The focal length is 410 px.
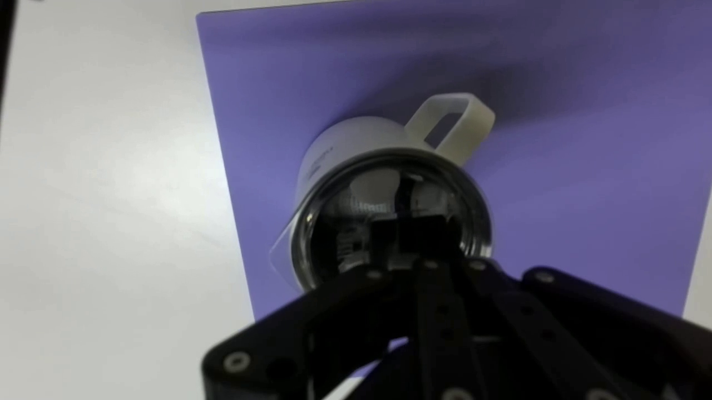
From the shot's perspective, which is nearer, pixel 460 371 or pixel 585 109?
pixel 460 371

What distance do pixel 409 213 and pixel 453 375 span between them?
0.343 feet

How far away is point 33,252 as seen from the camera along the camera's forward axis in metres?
0.260

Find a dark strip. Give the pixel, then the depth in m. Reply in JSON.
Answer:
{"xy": [404, 195], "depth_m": 0.177}

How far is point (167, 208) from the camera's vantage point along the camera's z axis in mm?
259

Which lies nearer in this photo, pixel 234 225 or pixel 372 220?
pixel 372 220

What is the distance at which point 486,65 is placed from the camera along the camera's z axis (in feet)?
0.816

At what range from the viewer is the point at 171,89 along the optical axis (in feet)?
0.772

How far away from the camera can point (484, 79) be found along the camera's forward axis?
0.252 meters

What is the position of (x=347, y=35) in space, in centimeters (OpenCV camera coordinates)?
(-0.7, -9.6, 23.5)

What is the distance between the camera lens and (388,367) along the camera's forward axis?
8.8 centimetres

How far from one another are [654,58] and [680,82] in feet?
0.086

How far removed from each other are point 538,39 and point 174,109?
0.221 meters

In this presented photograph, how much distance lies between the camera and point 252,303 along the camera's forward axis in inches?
11.37

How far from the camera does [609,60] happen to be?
10.05 inches

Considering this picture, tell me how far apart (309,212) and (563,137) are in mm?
192

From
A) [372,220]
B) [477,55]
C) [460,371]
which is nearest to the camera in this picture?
[460,371]

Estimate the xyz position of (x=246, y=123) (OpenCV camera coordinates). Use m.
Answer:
(-0.068, -0.047, 0.246)
